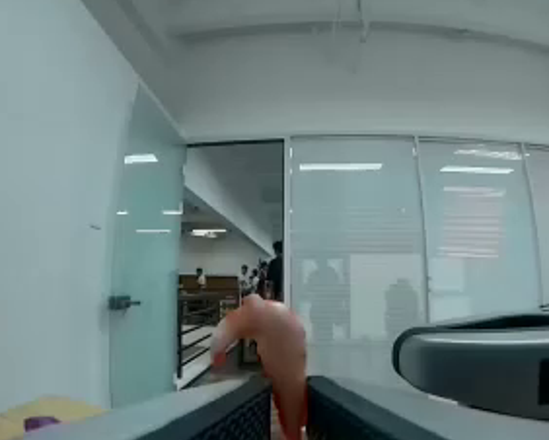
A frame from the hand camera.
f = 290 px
**Tell me if the surface at (483, 73) is farther away than the small pink-orange shrimp at (275, 353). Answer in JSON.**
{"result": true}

**Please tell me the depth of the surface at (425, 347) as seen from the camera. Answer in cm. Answer in JSON.**
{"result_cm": 11}

**camera-to-surface at (522, 263) minus camera-to-surface at (61, 275)? Answer in cm. Answer in JSON.**
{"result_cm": 82}

**Let me check the distance from the surface at (61, 275) to the surface at (168, 201). Answer in cm. Answer in JSON.**
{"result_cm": 109}

**How much distance lies between the surface at (425, 347) and the small pink-orange shrimp at (275, 353), point to point? Answer in cm. Answer in JSON.**
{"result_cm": 6}

**Estimate, in the real 3D scene, the distance from the surface at (522, 263) to the surface at (398, 102). Answer in cm. Answer in JSON.**
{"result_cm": 179}

